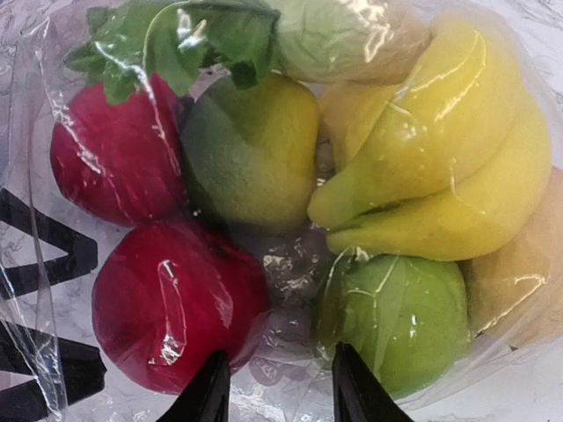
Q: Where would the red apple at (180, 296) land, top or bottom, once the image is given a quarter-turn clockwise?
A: Top
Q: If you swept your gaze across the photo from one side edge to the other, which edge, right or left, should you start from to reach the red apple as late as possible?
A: Right
